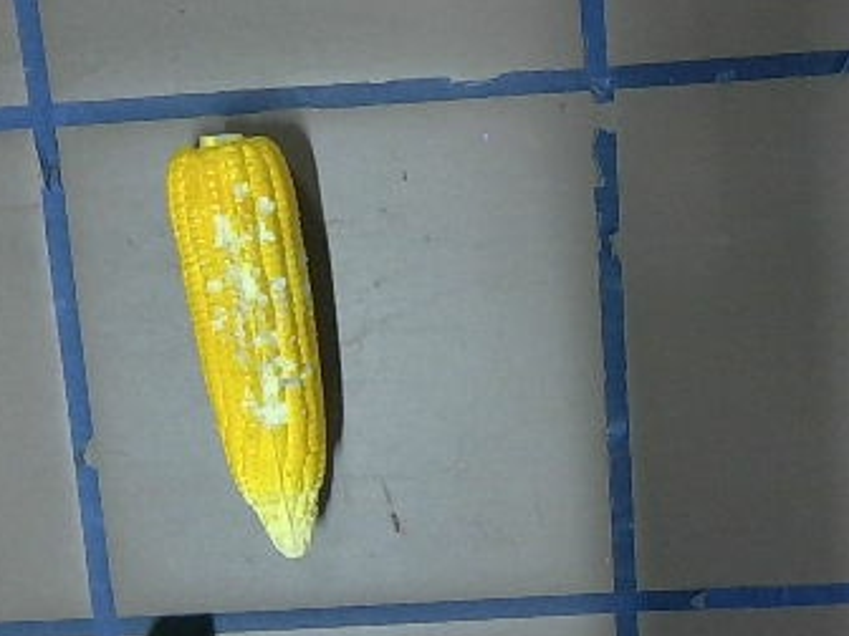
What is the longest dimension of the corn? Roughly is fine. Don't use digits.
Eighteen centimetres
